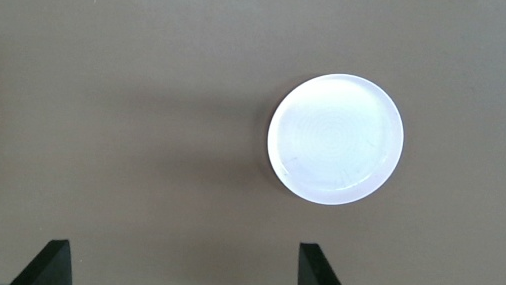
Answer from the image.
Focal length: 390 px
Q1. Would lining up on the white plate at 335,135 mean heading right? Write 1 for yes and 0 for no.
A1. 1

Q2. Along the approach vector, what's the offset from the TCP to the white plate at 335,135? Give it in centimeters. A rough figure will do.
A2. 38 centimeters along the approach axis.

